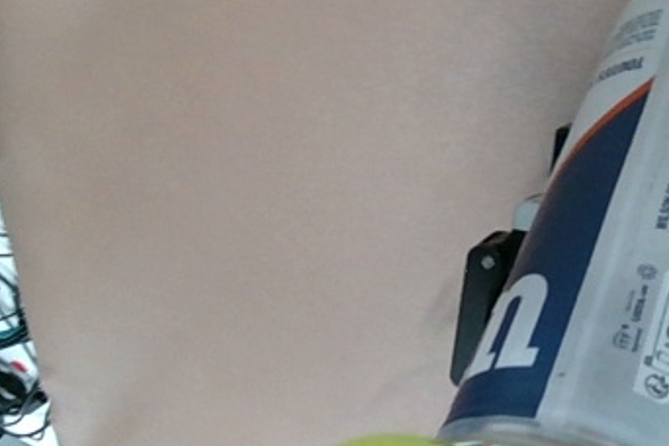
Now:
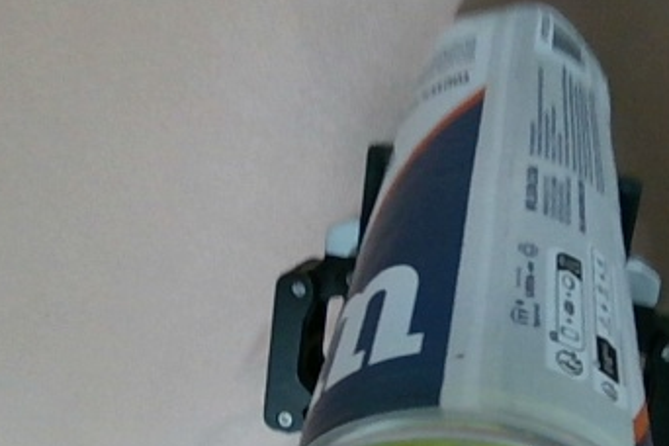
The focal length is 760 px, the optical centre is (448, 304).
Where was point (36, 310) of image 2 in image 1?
[247, 267]
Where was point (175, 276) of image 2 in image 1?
[372, 238]
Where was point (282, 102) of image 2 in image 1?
[482, 76]
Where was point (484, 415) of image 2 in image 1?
moved
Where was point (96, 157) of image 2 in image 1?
[309, 130]
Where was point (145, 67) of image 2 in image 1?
[358, 48]
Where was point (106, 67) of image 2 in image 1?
[323, 49]
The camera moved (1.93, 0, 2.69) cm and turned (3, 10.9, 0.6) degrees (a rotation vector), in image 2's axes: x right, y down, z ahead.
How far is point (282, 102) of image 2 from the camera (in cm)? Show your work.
Match in image 1: (482, 76)
Lens distortion: small
Corrected for the turn = (482, 76) rotated by (-3, -10.9, -0.6) degrees = (335, 117)
Parallax in x = 335 - 282 = 53 px
Pixels from centre = 335 - 448 = -113 px
Depth = (focal length * move right - pixels from centre * move ahead) / parallax = (760 * 1.93 - (-113) * 2.69) / 53 = (1466.8 - (-303.97)) / 53 = 1770.77 / 53 = 33.4 cm
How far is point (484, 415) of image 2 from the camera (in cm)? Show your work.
Match in image 1: it moved, so can't triangulate
Estimated depth: about 13.7 cm
